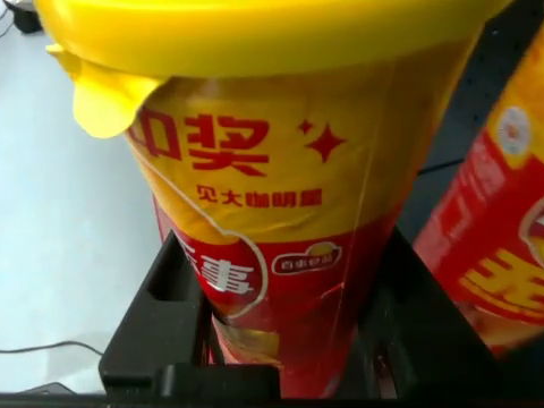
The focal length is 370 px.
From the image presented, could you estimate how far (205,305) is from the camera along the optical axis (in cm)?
8.5

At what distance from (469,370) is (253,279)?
0.042 meters

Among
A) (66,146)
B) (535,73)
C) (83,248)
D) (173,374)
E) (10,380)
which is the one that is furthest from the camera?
(66,146)

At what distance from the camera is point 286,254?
0.218 feet

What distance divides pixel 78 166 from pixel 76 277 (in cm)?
56.4

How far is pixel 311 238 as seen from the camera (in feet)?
0.211

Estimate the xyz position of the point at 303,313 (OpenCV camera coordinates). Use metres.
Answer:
(0.007, 0.024, 0.081)

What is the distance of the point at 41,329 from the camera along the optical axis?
1190 millimetres

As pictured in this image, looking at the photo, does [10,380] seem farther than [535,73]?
Yes

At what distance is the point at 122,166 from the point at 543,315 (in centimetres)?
167.2

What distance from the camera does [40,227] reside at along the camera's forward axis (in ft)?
4.690

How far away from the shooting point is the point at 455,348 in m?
0.072

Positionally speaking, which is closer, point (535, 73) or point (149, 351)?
point (149, 351)

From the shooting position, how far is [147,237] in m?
1.407

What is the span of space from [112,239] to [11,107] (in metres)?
1.115

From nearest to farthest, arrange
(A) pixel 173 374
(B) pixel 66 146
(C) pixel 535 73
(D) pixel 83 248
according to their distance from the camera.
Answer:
(A) pixel 173 374
(C) pixel 535 73
(D) pixel 83 248
(B) pixel 66 146

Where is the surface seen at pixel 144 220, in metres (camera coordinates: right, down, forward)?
(-0.507, 0.066, 1.449)

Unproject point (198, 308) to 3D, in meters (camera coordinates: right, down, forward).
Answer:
(-0.016, 0.023, 0.081)

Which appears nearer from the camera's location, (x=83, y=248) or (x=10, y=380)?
(x=10, y=380)

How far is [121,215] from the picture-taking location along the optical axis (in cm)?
146.3

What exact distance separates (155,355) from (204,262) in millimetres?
21

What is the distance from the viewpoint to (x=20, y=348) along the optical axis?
1150mm

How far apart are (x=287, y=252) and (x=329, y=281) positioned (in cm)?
1.4
